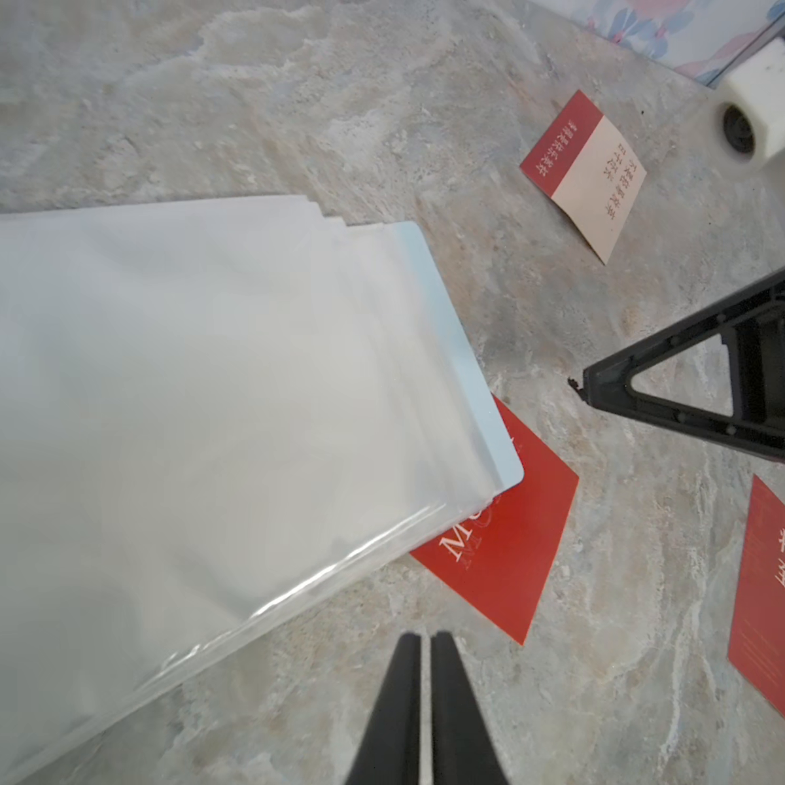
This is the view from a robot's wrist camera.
how far is the red-and-cream card at (582, 165) in front of gripper along the direction its pointing
a: 106 mm
b: 60 mm
c: 326 mm
d: 185 mm

c

How should I move — left/right, up/down — so the gripper aims at the red-and-cream card at (582, 165)?
a: right 123 mm, up 87 mm
b: left 123 mm, down 87 mm
c: right 123 mm, down 87 mm
d: left 123 mm, up 87 mm

a

With a tolerance of 40 mm, is the gripper pointed at the red card at (490, 557)?
a: No
b: Yes

a

Depth estimate for the red card at (490, 557), please.
a: 345 mm
b: 209 mm

b

